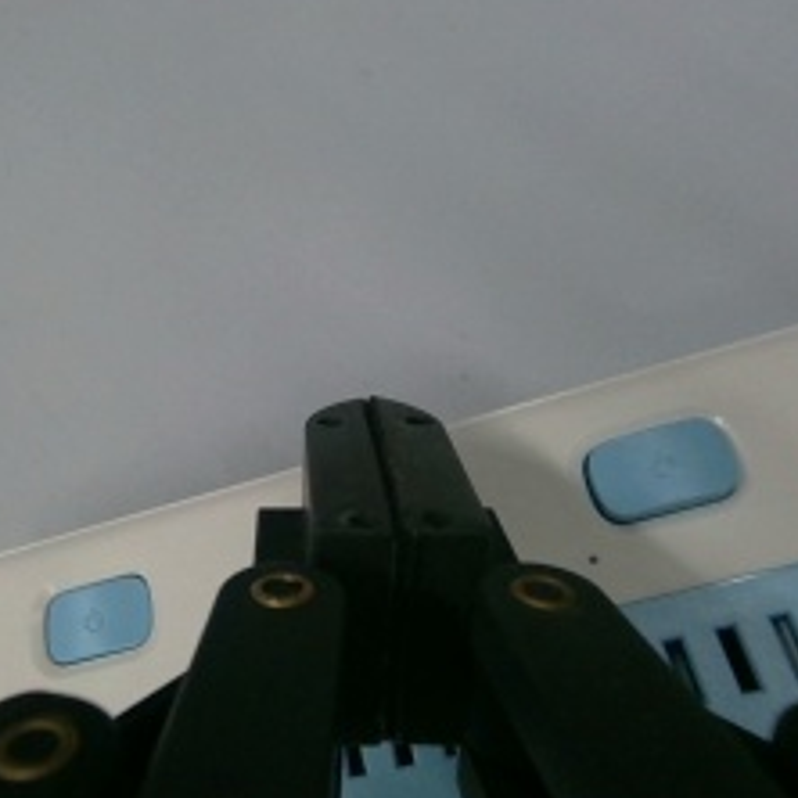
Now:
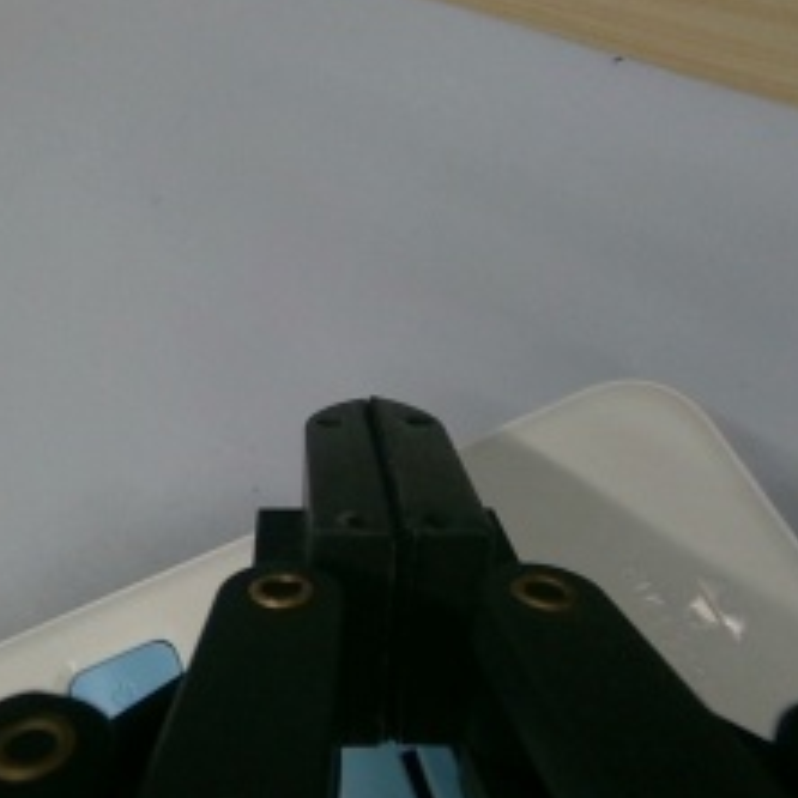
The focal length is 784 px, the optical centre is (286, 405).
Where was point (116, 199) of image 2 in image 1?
[322, 70]
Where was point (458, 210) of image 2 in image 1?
[710, 110]
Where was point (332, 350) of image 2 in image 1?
[557, 245]
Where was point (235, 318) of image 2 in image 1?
[450, 202]
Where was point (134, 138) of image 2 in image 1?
[344, 8]
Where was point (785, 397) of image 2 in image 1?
out of view
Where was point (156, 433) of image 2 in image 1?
[359, 310]
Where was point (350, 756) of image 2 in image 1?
hidden
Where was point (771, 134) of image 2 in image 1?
out of view
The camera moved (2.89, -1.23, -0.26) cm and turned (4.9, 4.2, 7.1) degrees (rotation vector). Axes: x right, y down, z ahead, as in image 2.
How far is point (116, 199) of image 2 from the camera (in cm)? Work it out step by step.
In image 1: (322, 70)
Lens distortion: small
With the camera's turn undone = (322, 70) rotated by (-4.9, -4.2, -7.1) degrees = (228, 148)
Shift in x = 228 − 116 = 112 px
Pixels from centre = 228 − 286 = -58 px
Depth = (focal length × move right − pixels from centre × move ahead) ÷ shift = (784 × 2.89 − (-58) × (-0.26)) ÷ 112 = (2265.76 − 15.08) ÷ 112 = 2250.68 ÷ 112 = 20.1 cm
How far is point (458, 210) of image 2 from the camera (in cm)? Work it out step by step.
In image 1: (710, 110)
Lens distortion: small
With the camera's turn undone = (710, 110) rotated by (-4.9, -4.2, -7.1) degrees = (595, 150)
Shift in x = 595 − 458 = 137 px
Pixels from centre = 595 − 286 = 309 px
Depth = (focal length × move right − pixels from centre × move ahead) ÷ shift = (784 × 2.89 − 309 × (-0.26)) ÷ 137 = (2265.76 − (-80.34)) ÷ 137 = 2346.1 ÷ 137 = 17.1 cm
